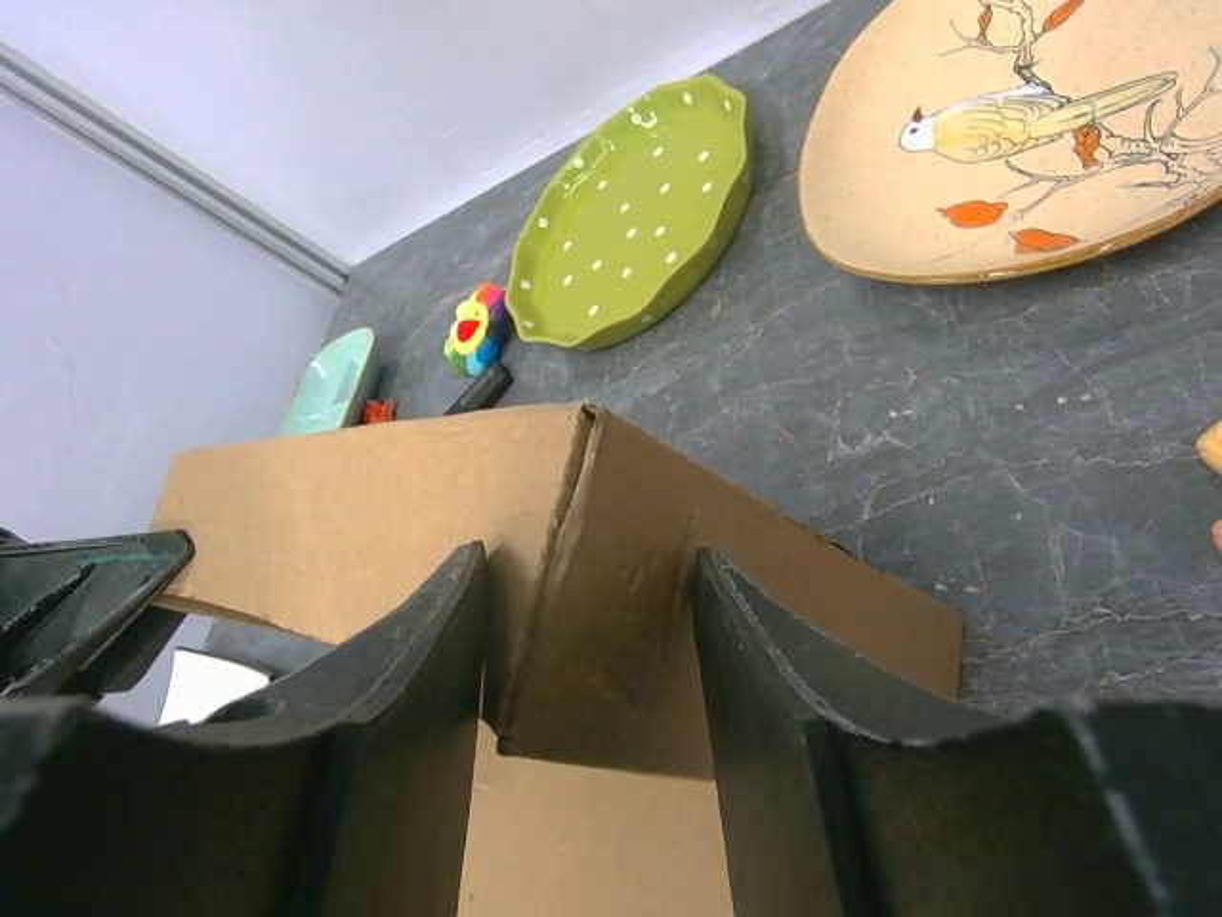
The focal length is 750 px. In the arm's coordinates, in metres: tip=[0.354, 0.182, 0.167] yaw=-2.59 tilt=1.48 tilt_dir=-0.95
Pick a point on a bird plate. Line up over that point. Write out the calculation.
Bird plate: at (995, 138)
Spot straight below the gripper: (597, 564)
Offset right in the picture: about 0.098 m
Offset up in the picture: about 0.217 m
Picture right, in the arm's axes = (cos(yaw), sin(yaw)) = (cos(-2.59), sin(-2.59)) = (-0.852, -0.524)
Picture up, in the arm's axes = (-sin(yaw), cos(yaw)) = (0.524, -0.852)
Move = offset right * picture right + offset up * picture up = 0.098 * (-0.852, -0.524) + 0.217 * (0.524, -0.852) = (0.030, -0.236) m
Target = tip + move = (0.354, 0.182) + (0.030, -0.236) = (0.384, -0.054) m
Length of the move = sqrt(0.030^2 + (-0.236)^2) = 0.238 m
Lined up to begin with (within 0.02 m)? 0.238 >= 0.02, so no
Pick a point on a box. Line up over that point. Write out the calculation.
Box: at (319, 530)
Spot straight below the gripper: (597, 564)
Offset right in the picture: about -0.085 m
Offset up in the picture: about 0.032 m
Picture right, in the arm's axes = (cos(yaw), sin(yaw)) = (cos(-2.59), sin(-2.59)) = (-0.852, -0.524)
Picture up, in the arm's axes = (-sin(yaw), cos(yaw)) = (0.524, -0.852)
Move = offset right * picture right + offset up * picture up = -0.085 * (-0.852, -0.524) + 0.032 * (0.524, -0.852) = (0.089, 0.017) m
Target = tip + move = (0.354, 0.182) + (0.089, 0.017) = (0.443, 0.199) m
Length of the move = sqrt(0.089^2 + 0.017^2) = 0.091 m
Lined up to begin with (within 0.02 m)? 0.091 >= 0.02, so no
